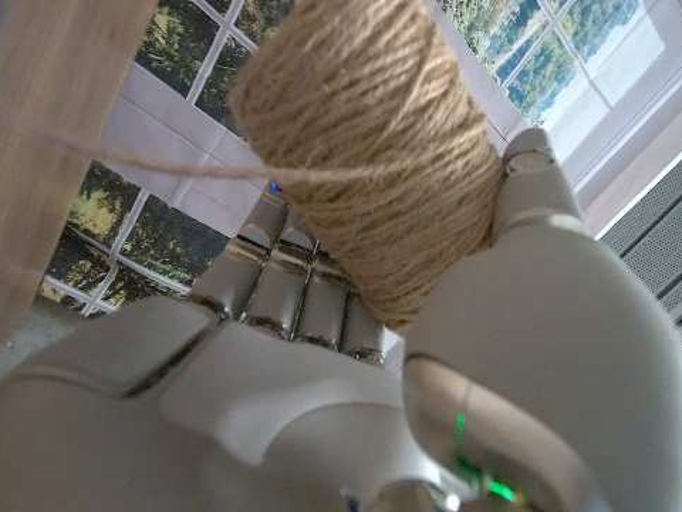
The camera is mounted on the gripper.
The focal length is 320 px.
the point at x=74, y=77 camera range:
36.3 centimeters
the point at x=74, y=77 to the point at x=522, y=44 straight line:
63.2 centimeters
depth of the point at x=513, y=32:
51.7 centimeters
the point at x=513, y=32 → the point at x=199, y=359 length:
65.8 centimeters
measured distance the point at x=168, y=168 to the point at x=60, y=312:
33.7 centimeters
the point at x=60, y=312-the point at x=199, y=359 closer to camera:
the point at x=199, y=359
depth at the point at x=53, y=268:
57.9 centimeters
